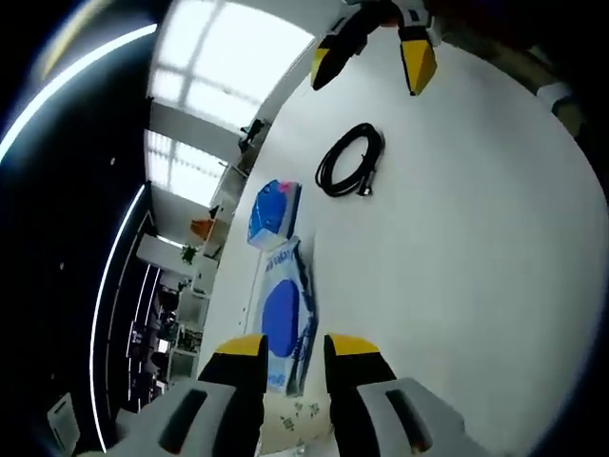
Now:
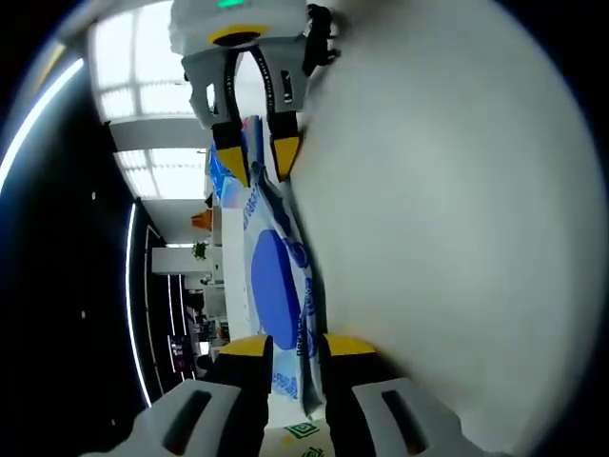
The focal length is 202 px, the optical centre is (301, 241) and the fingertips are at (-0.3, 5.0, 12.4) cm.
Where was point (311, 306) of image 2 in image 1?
[309, 331]
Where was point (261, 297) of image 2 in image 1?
[268, 328]
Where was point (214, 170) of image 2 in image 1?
[257, 219]
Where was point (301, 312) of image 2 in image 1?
[299, 335]
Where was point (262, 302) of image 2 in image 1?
[268, 330]
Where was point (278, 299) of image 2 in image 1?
[283, 329]
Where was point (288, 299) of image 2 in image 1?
[292, 329]
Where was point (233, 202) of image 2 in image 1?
[260, 243]
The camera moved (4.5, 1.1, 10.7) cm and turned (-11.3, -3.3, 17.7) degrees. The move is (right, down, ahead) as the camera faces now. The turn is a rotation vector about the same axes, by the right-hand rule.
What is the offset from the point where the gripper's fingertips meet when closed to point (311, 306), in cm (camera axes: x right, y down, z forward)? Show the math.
Same point in image 1: (309, 331)
Lens distortion: too large to triangulate
Depth ≈ 13.2 cm
Right of the camera ≈ 0.7 cm
Down from the camera ≈ 4.4 cm
From the fingertips = (right, down, depth) - fingertips = (0.7, 4.4, 13.2) - (-0.3, 5.0, 12.4) = (1.0, -0.6, 0.8) cm
If I closed now, would that point be between the fingertips? maybe
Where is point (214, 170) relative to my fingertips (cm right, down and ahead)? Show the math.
Same point in image 1: (257, 219)
Lens distortion: too large to triangulate
Depth ≈ 27.4 cm
Right of the camera ≈ -13.2 cm
Down from the camera ≈ -10.7 cm
From the fingertips = (right, down, depth) - fingertips = (-13.2, -10.7, 27.4) - (-0.3, 5.0, 12.4) = (-12.9, -15.7, 15.0) cm
If I closed now, would that point be between the fingertips? no
